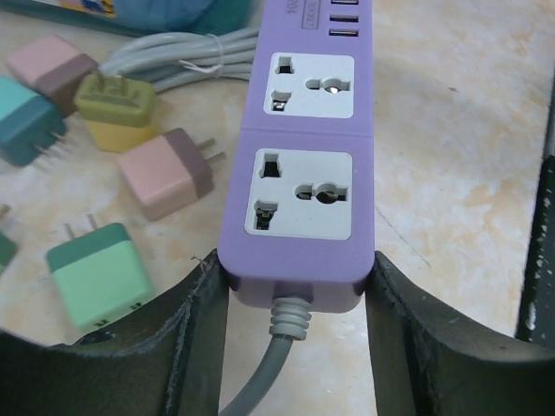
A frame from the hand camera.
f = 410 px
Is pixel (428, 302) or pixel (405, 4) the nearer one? pixel (428, 302)
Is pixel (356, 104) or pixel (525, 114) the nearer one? pixel (356, 104)
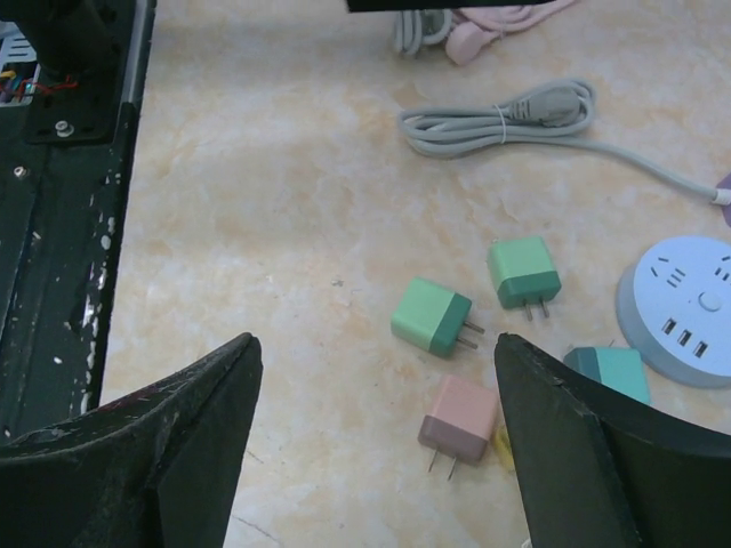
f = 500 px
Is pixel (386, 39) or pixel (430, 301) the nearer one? pixel (430, 301)
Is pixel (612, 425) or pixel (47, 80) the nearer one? pixel (612, 425)
